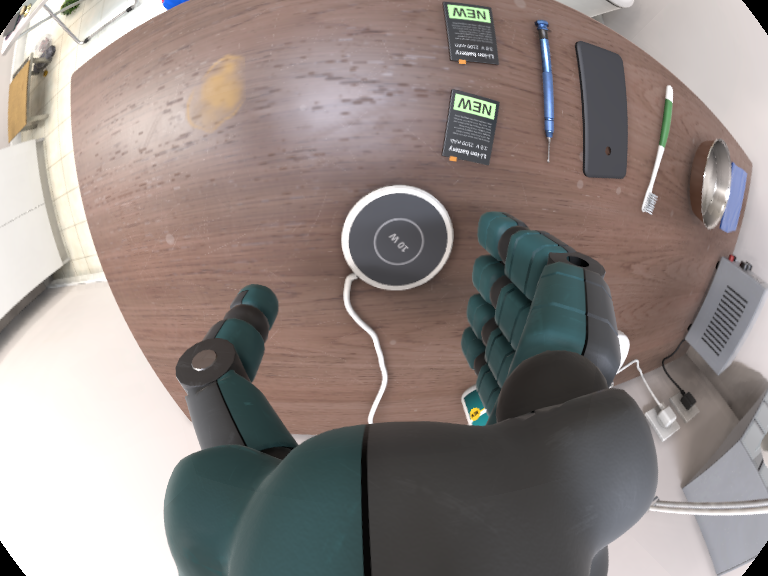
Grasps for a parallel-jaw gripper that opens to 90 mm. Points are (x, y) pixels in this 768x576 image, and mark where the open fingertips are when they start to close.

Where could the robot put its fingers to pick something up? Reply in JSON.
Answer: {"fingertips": [[531, 87], [557, 92]]}

